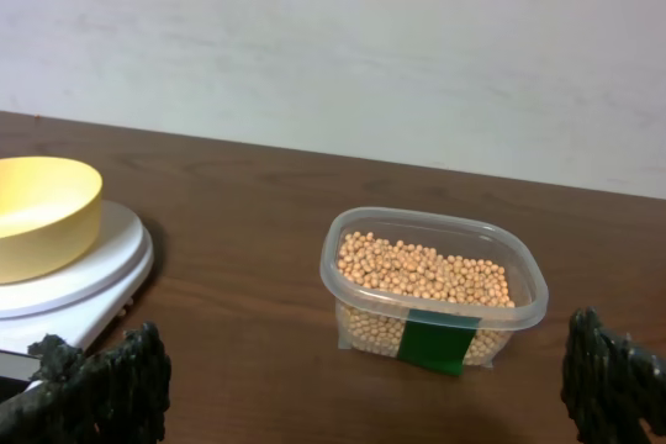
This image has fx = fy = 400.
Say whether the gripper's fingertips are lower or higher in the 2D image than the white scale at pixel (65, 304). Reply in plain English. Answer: The gripper's fingertips are lower in the 2D image.
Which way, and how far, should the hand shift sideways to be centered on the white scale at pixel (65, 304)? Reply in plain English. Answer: It comes to 19.9 cm left.
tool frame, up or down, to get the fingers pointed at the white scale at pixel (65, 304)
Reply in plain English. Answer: The gripper should go down.
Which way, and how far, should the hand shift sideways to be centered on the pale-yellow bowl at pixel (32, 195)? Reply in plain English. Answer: It comes to 26.5 cm left.
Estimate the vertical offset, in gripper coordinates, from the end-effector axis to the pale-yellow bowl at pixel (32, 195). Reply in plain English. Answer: You'd move 4.5 cm down.
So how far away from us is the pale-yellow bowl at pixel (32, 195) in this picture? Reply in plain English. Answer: It's 32.3 cm away.
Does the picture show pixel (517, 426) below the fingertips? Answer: Yes.
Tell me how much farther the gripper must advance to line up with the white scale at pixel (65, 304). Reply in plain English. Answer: 14.9 cm from the fingertips.
